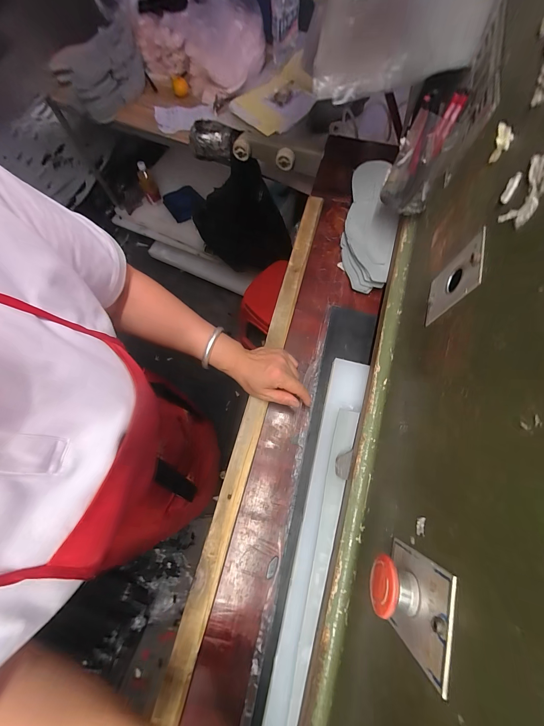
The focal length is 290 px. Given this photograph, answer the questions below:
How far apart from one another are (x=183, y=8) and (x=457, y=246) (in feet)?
3.687

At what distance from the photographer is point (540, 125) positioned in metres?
0.224

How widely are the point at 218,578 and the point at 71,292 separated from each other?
1.245ft

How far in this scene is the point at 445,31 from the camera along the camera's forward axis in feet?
1.174

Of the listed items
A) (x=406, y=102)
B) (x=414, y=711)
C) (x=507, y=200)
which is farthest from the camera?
(x=406, y=102)

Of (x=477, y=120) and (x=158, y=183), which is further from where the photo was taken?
(x=158, y=183)

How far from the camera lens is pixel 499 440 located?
174mm

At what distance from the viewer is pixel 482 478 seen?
0.583ft

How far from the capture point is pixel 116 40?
847 millimetres

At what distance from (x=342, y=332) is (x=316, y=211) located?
24.3 cm

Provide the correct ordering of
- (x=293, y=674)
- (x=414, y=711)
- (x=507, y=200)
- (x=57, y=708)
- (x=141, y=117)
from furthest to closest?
1. (x=141, y=117)
2. (x=293, y=674)
3. (x=57, y=708)
4. (x=507, y=200)
5. (x=414, y=711)

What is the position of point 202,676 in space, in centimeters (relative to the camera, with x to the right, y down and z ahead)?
(-8.6, 38.7, 35.3)

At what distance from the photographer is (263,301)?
41.20 inches

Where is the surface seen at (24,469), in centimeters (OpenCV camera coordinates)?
(-17.0, 7.3, 19.6)

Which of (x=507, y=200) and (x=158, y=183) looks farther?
(x=158, y=183)

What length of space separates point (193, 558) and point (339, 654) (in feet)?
3.390

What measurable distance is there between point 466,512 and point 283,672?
1.112ft

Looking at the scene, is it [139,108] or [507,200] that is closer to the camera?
[507,200]

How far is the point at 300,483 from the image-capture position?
421mm

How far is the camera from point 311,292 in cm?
53.0

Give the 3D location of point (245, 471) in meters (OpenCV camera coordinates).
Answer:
(-0.038, 0.156, 0.413)

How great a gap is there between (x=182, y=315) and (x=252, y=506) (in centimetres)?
29.7

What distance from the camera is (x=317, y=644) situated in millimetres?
321
